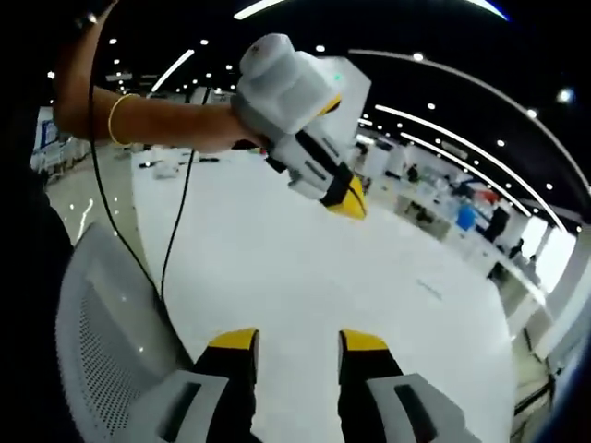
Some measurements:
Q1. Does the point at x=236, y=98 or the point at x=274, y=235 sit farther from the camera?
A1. the point at x=274, y=235

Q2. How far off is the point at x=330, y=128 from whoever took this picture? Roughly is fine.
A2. 92 inches

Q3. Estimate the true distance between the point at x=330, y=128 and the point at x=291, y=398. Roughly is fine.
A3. 109 inches

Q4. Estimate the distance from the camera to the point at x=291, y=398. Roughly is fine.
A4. 8 inches

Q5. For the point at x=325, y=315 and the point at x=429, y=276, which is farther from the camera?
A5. the point at x=429, y=276

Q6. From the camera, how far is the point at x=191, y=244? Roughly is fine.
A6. 16 inches

